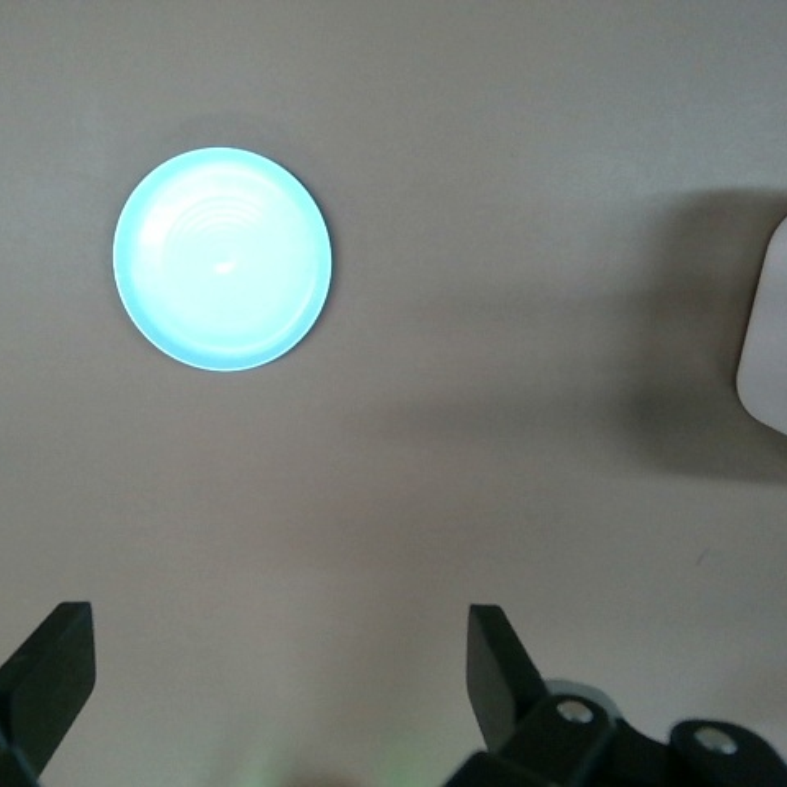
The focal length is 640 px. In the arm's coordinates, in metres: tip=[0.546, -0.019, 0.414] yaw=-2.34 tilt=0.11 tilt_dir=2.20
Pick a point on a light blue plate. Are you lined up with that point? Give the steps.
Light blue plate: at (222, 238)
Where the gripper would land: (317, 378)
Error right in the picture ≈ -0.078 m
Error up in the picture ≈ 0.125 m
Picture right, in the arm's axes = (cos(yaw), sin(yaw)) = (cos(-2.34), sin(-2.34)) = (-0.696, -0.718)
Picture up, in the arm's axes = (-sin(yaw), cos(yaw)) = (0.718, -0.696)
Move = error right · picture right + error up · picture up = -0.078 · (-0.696, -0.718) + 0.125 · (0.718, -0.696) = (0.144, -0.031) m
Goal = tip + move = (0.546, -0.019) + (0.144, -0.031) = (0.690, -0.050) m
Distance to move = √(0.144² + (-0.031)²) = 0.147 m
Lined up (within 0.02 m)? 0.147 ≥ 0.02, so no
